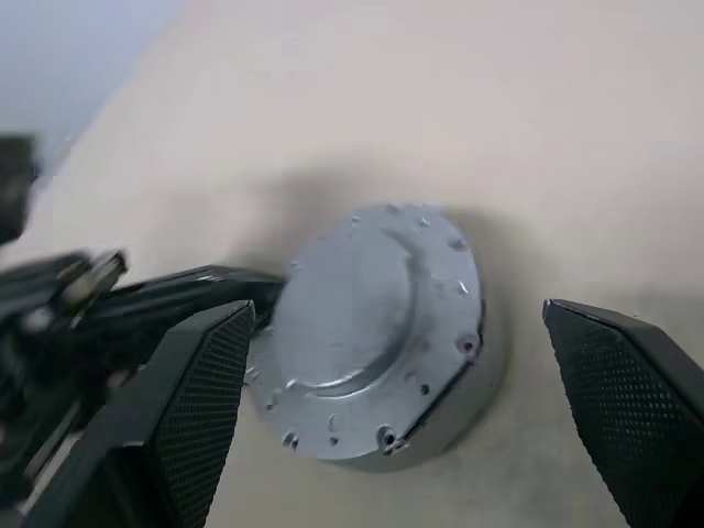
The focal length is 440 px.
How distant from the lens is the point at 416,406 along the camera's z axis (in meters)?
0.12

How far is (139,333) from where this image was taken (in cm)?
15.5

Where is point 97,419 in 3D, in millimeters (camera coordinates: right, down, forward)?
(-34, 22, 59)

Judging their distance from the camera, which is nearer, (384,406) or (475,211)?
(384,406)

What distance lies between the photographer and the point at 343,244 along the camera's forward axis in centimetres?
15.4

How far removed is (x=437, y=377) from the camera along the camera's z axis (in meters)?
0.12

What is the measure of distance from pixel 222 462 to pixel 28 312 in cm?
10.2

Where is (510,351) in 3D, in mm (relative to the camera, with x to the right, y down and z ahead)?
(55, 29, 142)

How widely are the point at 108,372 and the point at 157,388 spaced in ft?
0.36

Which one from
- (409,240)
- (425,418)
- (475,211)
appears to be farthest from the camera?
(475,211)

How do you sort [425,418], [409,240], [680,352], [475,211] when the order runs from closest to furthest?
1. [680,352]
2. [425,418]
3. [409,240]
4. [475,211]

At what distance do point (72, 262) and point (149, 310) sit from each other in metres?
0.03

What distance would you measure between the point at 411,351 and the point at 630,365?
61mm

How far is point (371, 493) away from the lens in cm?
14.1

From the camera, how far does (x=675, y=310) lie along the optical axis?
0.13 meters

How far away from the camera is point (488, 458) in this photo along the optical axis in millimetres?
131

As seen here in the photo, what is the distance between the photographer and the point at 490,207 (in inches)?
6.88

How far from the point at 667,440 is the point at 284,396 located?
0.10 m

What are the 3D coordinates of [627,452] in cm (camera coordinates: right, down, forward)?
(4.7, 3.1, 7.1)

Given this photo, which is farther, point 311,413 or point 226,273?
point 226,273

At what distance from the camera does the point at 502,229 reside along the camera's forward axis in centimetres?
16.7

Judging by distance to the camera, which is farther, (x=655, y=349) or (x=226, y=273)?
(x=226, y=273)

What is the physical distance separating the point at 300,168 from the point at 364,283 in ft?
0.47
